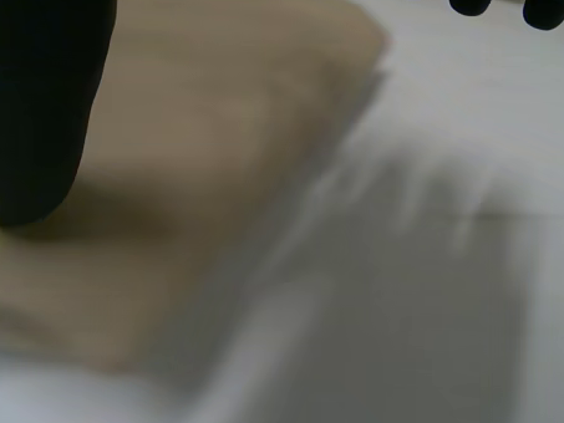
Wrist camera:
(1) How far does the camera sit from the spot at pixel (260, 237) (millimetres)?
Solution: 184 millimetres
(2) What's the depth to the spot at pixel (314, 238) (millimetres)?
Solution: 187 millimetres
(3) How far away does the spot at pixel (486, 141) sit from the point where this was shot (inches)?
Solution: 10.2 inches
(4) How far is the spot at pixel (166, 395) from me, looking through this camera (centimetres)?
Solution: 13.7 centimetres
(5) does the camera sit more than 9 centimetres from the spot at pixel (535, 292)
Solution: yep
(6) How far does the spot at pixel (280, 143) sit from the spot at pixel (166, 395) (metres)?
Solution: 0.130 metres
